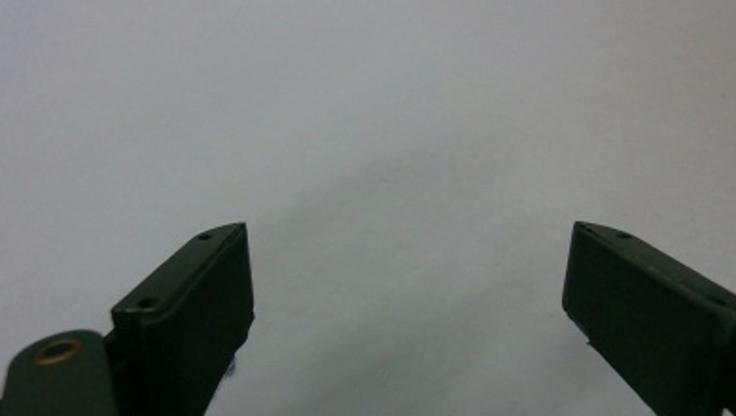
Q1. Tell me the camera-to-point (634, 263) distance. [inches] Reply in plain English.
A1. 3.0in, roughly.

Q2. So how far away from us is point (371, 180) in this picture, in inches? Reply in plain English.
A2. 6.3in or so.

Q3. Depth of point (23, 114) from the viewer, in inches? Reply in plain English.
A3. Approximately 8.1in.

